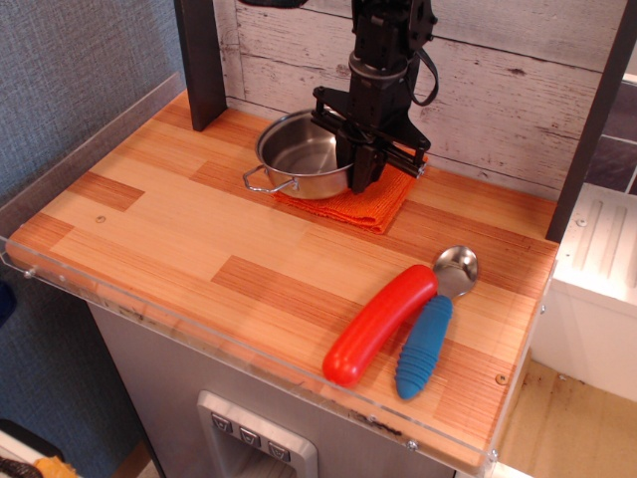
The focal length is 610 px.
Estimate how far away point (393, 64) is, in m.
0.395
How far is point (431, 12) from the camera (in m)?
0.384
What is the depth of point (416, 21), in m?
0.370
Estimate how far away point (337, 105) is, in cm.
44.9
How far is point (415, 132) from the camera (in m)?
0.436
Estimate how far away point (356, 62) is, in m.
0.407
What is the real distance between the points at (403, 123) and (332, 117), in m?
0.059
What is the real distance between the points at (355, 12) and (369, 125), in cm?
7.9
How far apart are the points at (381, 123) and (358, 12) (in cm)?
7.9
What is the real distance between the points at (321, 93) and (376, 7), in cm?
8.5
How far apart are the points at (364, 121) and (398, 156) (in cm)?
3.6
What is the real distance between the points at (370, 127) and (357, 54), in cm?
5.4
